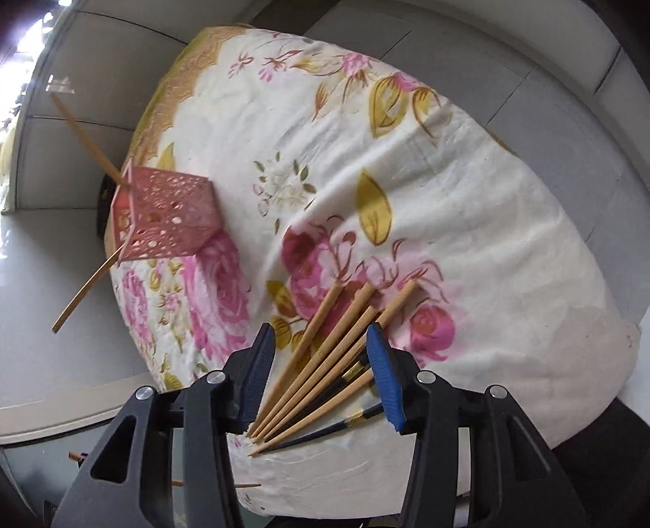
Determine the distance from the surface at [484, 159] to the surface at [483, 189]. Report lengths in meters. Approximately 0.020 meters.
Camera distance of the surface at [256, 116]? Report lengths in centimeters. That's 21.2 centimeters.
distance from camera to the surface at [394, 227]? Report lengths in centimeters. It's roughly 15.5 centimeters from the lens.
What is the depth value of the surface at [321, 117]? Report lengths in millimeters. Its depth is about 177 millimeters.
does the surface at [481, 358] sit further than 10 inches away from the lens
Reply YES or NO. NO
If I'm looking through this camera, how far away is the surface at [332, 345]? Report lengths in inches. Estimated at 7.3 inches.
